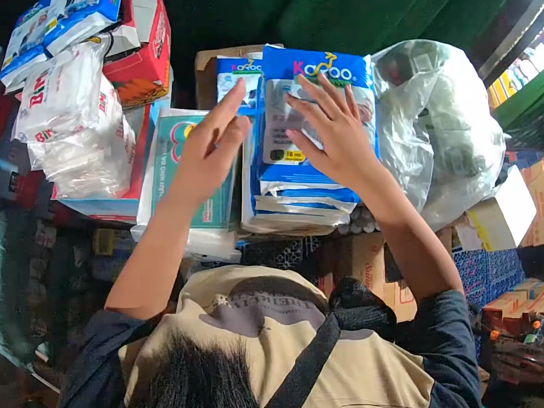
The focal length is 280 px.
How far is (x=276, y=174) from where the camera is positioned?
15.63 inches

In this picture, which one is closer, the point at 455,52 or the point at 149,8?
the point at 149,8

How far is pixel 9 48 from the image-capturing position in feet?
1.19

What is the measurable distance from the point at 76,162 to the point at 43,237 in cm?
57.1

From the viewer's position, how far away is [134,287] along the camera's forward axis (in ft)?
1.05

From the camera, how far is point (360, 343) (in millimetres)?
258

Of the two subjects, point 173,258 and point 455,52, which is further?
point 455,52

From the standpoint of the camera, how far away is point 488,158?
1.835ft

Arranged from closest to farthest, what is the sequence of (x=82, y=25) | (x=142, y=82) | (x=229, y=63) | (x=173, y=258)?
1. (x=173, y=258)
2. (x=82, y=25)
3. (x=142, y=82)
4. (x=229, y=63)

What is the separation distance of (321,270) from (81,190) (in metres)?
1.06

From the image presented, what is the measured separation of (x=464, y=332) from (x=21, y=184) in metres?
1.22

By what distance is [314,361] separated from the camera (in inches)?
8.95

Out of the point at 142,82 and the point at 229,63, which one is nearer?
the point at 142,82

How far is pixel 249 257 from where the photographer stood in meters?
1.38

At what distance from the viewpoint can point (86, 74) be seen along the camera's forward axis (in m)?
0.38

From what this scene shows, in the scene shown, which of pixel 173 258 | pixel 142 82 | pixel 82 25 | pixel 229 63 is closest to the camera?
pixel 173 258

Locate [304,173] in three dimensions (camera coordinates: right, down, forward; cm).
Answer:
(4.7, -4.3, 39.7)

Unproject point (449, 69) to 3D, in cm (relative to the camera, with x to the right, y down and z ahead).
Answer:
(48.3, -33.4, 57.0)

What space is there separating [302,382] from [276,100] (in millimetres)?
346

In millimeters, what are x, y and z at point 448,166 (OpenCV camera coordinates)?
(455, -83, 611)

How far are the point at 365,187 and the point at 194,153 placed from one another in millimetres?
211

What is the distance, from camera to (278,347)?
0.792 feet

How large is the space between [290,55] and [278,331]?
36.7 cm
